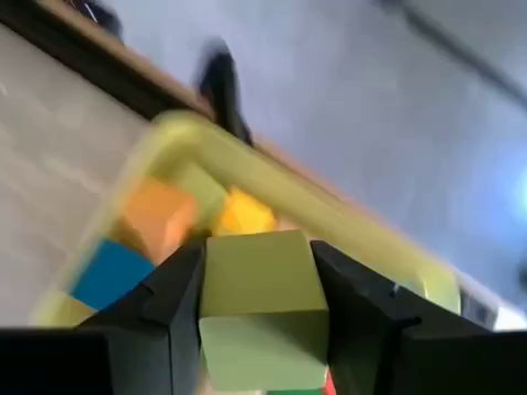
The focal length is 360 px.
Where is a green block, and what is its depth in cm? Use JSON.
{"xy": [259, 291], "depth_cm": 8.5}
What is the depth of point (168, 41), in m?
1.172
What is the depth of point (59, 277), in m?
0.212
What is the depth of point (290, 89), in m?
1.251
